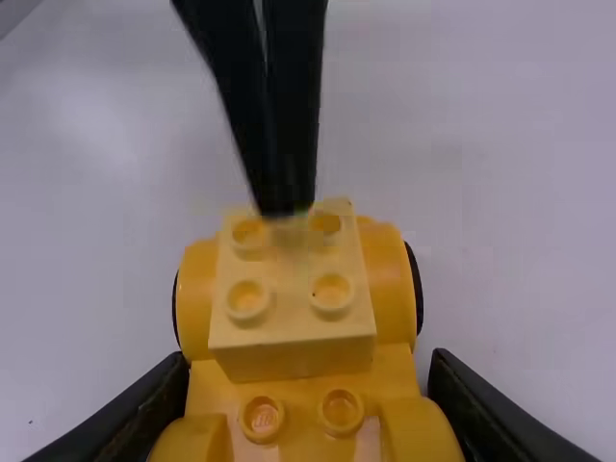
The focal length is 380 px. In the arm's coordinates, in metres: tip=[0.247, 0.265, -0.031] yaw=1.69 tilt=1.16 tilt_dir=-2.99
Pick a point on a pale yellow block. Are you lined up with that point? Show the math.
Pale yellow block: pixel (291, 337)
Going straight down, the gripper lands at: (311, 373)
Error right in the image ≈ -0.001 m
Error up in the image ≈ -0.004 m
Image right, in the arm's axes = (cos(yaw), sin(yaw)) = (cos(1.69), sin(1.69)) = (-0.119, 0.993)
Image up, in the arm's axes = (-sin(yaw), cos(yaw)) = (-0.993, -0.119)
Move = error right × image right + error up × image up = -0.001 × (-0.119, 0.993) + (-0.004) × (-0.993, -0.119) = (0.004, -0.001) m
Target = tip + move = (0.247, 0.265) + (0.004, -0.001) = (0.251, 0.264) m
Distance to move = √(0.004² + (-0.001)²) = 0.004 m
Lined up (within 0.02 m)? 0.004 < 0.02, so yes
